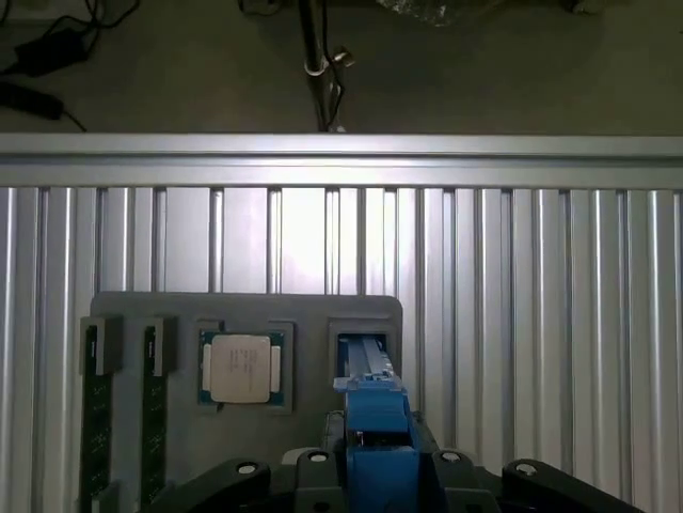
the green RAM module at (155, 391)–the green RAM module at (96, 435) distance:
4.7 centimetres
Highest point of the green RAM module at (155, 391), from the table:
2.7 centimetres
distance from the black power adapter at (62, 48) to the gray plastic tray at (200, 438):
125.6 centimetres
